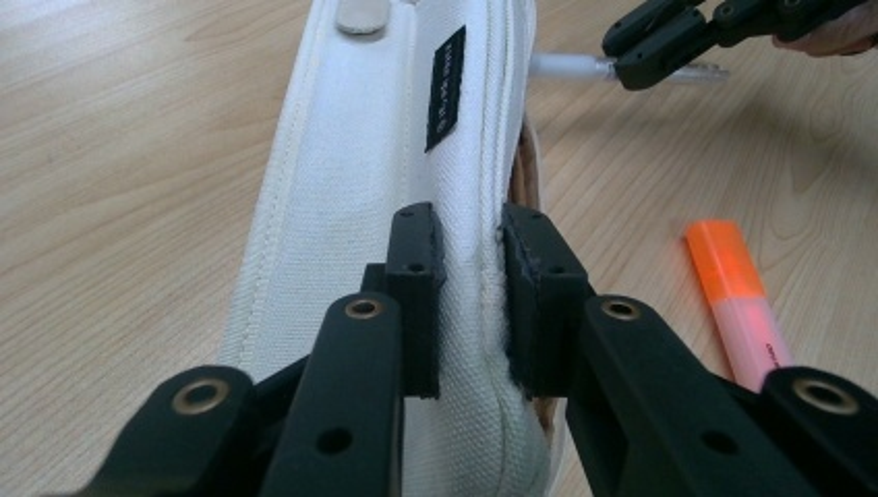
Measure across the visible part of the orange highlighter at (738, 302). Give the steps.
Actual size ≈ 2.3 cm
Edges: (713, 311), (764, 293)
Size in pixels = √((764 - 713)² + (311 - 293)²) = 54 px
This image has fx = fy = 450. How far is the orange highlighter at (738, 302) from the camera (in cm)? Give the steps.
Distance = focal length · actual size / size in pixels = 450 · 2.3 / 54 = 19.2 cm
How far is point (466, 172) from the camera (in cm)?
12.2
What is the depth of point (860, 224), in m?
0.259
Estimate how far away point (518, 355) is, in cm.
9.3
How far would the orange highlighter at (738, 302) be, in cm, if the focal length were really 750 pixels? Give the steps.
Distance = focal length · actual size / size in pixels = 750 · 2.3 / 54 = 31.9 cm
